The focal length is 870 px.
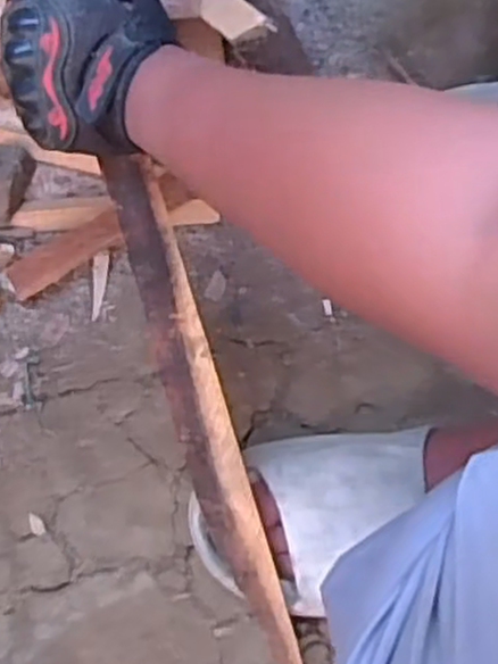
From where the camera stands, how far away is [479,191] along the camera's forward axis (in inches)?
11.10

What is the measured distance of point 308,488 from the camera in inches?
24.01

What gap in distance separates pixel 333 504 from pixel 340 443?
44 mm

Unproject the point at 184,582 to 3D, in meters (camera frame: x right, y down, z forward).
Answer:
(-0.049, 0.181, 0.655)

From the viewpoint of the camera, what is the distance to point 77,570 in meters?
0.65

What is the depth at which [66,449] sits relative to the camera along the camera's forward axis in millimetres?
660

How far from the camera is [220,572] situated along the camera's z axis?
24.88 inches

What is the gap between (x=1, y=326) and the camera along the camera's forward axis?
66.5cm

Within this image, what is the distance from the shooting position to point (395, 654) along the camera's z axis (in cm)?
24.9

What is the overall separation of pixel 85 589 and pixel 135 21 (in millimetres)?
409

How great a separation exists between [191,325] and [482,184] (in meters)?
0.29

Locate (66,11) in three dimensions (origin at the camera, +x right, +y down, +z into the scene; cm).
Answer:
(-10.2, -18.0, 46.4)

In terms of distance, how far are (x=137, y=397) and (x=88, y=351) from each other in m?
0.05

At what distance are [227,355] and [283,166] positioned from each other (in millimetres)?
355

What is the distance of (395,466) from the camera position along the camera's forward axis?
600 mm

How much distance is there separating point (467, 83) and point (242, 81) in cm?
37.6

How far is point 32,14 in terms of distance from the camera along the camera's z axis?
471 millimetres

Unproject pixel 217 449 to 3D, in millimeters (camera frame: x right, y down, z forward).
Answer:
(-22, 75, 577)
